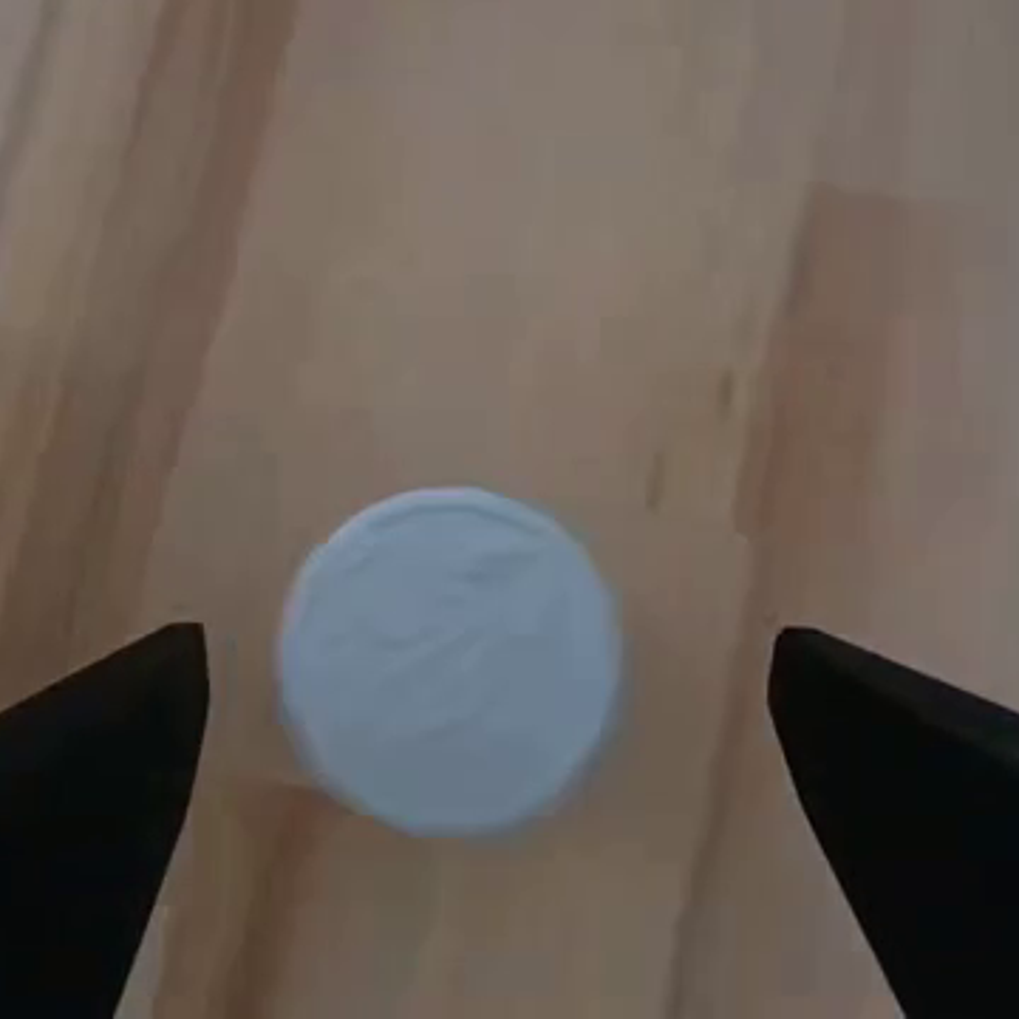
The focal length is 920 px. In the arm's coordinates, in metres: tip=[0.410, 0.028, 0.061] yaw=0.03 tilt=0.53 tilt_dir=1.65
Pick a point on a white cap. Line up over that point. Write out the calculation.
White cap: at (448, 658)
Going straight down, the gripper lands at: (509, 678)
Gap right in the picture ≈ -0.007 m
Gap up in the picture ≈ 0.002 m
Picture right, in the arm's axes = (cos(yaw), sin(yaw)) = (cos(0.03), sin(0.03)) = (1.000, 0.030)
Picture up, in the arm's axes = (-sin(yaw), cos(yaw)) = (-0.030, 1.000)
Move = gap right * picture right + gap up * picture up = -0.007 * (1.000, 0.030) + 0.002 * (-0.030, 1.000) = (-0.007, 0.002) m
Goal = tip + move = (0.410, 0.028) + (-0.007, 0.002) = (0.403, 0.030) m
Length of the move = sqrt((-0.007)^2 + 0.002^2) = 0.007 m
Lined up before moving (within 0.02 m)? 0.007 < 0.02, so yes
